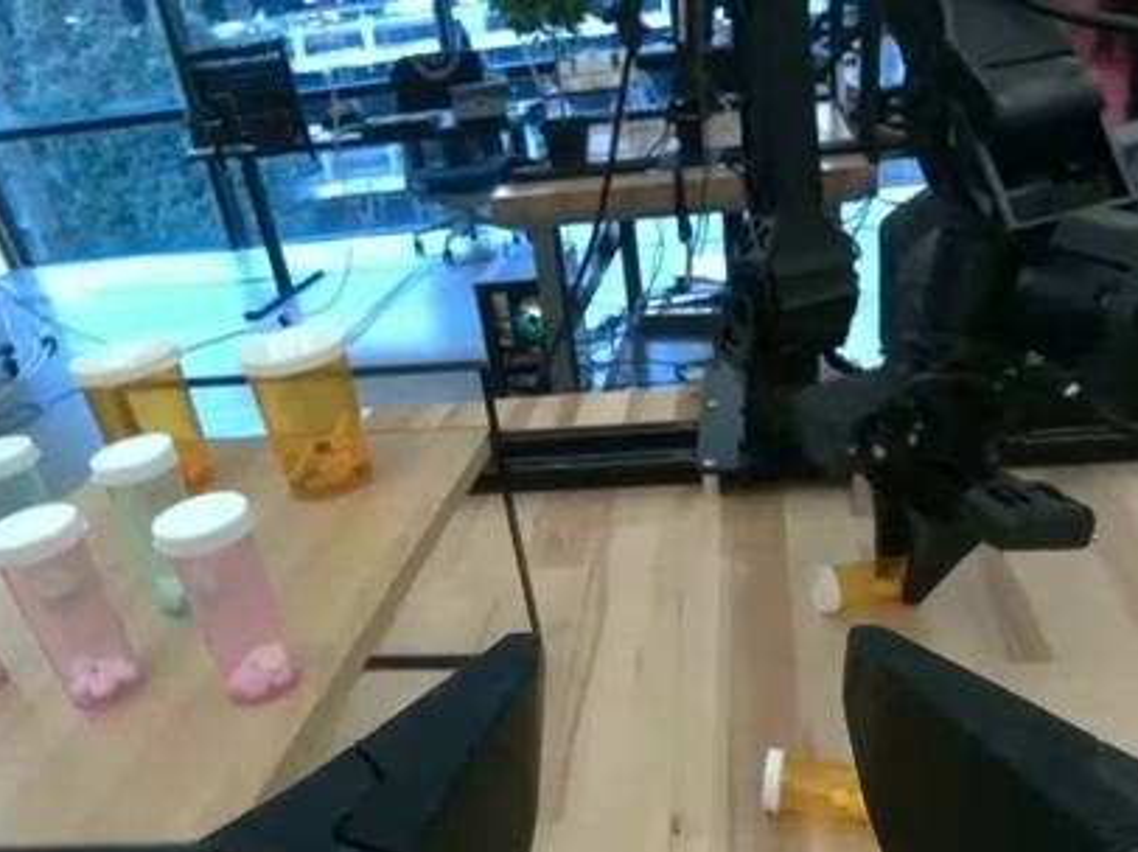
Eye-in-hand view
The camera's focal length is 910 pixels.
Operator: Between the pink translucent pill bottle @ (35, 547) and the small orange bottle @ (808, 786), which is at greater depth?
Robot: small orange bottle
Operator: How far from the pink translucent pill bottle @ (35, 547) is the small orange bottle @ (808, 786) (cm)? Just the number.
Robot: 30.5
